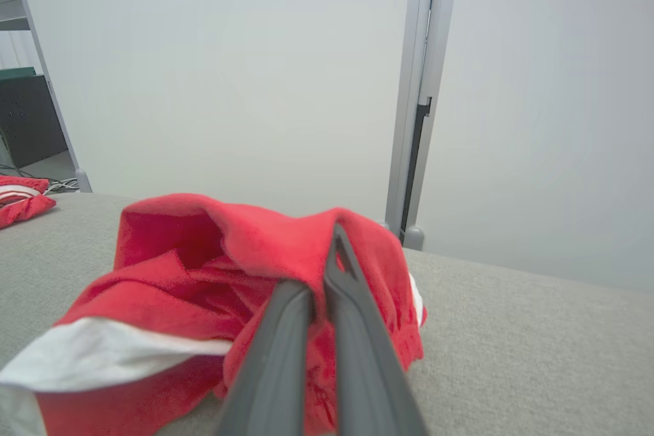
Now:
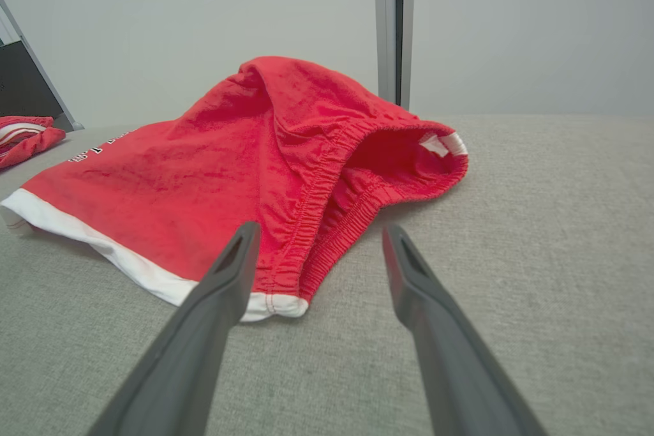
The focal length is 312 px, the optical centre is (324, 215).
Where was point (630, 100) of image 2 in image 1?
[640, 254]
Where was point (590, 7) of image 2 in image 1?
[605, 162]
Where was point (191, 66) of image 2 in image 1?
[206, 142]
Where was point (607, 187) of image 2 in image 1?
[643, 431]
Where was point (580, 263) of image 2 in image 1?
out of view
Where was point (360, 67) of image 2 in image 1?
[371, 175]
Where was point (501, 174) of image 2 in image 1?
[523, 388]
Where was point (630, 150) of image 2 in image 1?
out of view
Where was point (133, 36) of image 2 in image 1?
[156, 105]
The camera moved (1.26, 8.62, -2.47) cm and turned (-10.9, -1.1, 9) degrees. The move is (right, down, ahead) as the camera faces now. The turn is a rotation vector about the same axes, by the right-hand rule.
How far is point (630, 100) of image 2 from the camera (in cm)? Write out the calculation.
In image 1: (640, 254)
Lens distortion: too large to triangulate
Depth ≈ 51.9 cm
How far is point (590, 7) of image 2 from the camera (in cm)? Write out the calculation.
In image 1: (605, 162)
Lens distortion: too large to triangulate
Depth ≈ 46.3 cm
